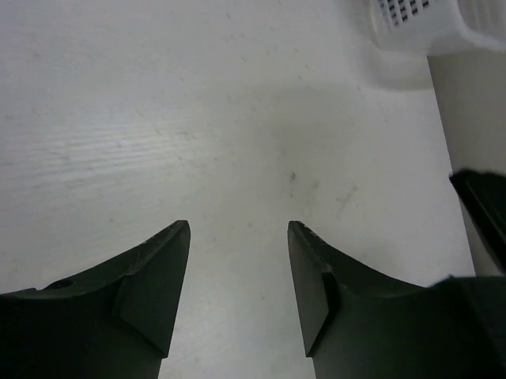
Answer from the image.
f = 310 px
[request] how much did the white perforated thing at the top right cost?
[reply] can't tell from the photo
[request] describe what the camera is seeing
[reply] Two black gripper fingers sit over a mostly bare, pale surface with some small dark marks, with part of a white perforated container at the top right.
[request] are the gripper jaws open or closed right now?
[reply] open
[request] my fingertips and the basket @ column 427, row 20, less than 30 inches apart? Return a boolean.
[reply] true
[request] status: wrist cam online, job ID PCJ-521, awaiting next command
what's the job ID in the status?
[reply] PCJ-521
